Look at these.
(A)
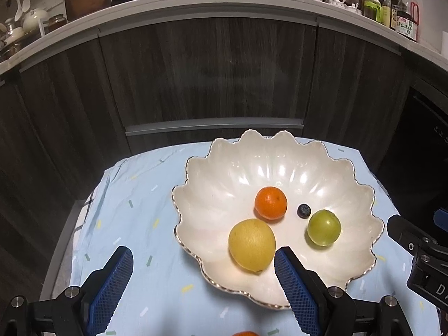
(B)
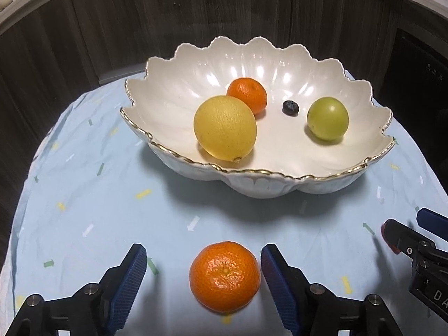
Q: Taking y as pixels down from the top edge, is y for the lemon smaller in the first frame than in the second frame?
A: no
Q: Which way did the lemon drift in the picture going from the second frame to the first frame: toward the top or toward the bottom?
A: toward the bottom
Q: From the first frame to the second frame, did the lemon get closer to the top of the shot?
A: yes
